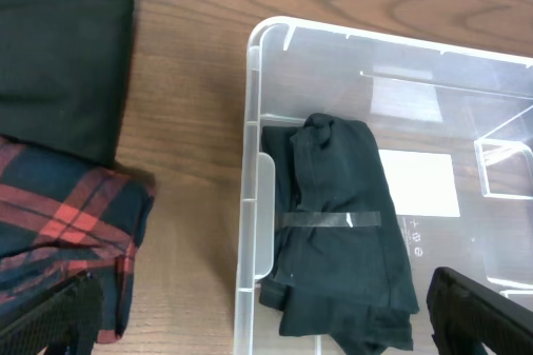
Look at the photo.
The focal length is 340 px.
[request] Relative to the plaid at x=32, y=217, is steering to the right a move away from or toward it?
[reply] Away from
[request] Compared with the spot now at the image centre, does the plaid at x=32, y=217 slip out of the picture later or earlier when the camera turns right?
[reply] Earlier
